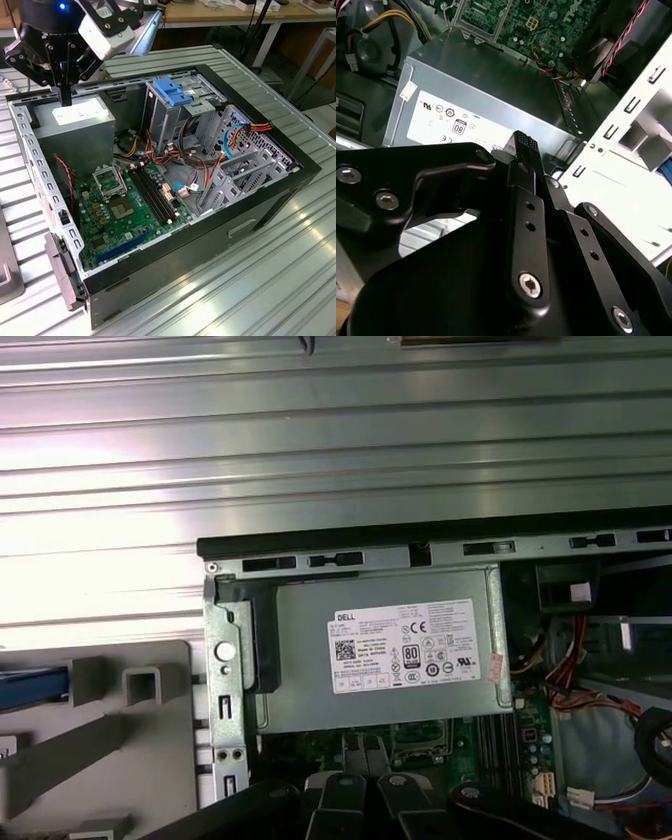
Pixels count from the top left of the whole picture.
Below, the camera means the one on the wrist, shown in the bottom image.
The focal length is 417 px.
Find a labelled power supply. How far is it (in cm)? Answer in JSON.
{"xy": [378, 650], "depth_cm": 21.6}
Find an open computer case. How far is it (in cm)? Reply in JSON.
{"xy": [315, 546], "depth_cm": 20.8}
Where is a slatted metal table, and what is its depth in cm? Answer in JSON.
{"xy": [315, 440], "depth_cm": 38.4}
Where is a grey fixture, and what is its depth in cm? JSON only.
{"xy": [126, 756], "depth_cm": 35.9}
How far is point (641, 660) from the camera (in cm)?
36.1
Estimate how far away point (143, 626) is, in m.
0.37
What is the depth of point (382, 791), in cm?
11.0
